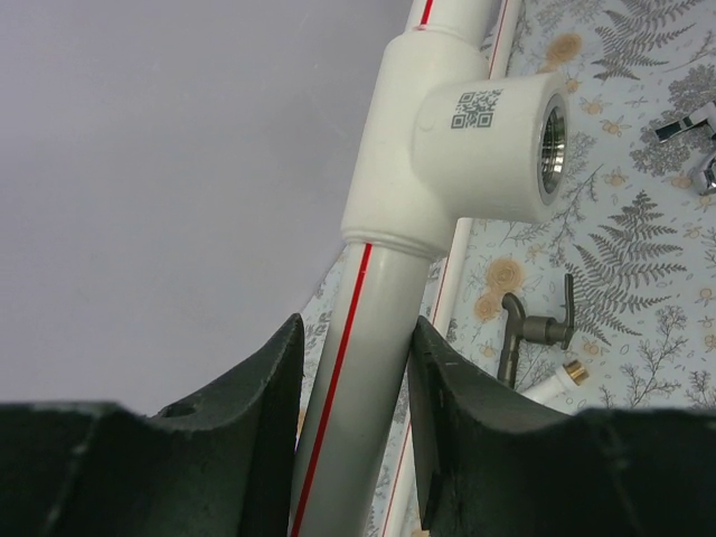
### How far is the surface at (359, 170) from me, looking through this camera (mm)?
131

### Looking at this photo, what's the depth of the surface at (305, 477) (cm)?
12.3

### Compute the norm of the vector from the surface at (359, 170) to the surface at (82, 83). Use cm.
39.0

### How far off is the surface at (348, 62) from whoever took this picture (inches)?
20.8

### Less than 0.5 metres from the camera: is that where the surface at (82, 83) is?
yep

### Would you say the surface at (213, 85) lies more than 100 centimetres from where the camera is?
nope

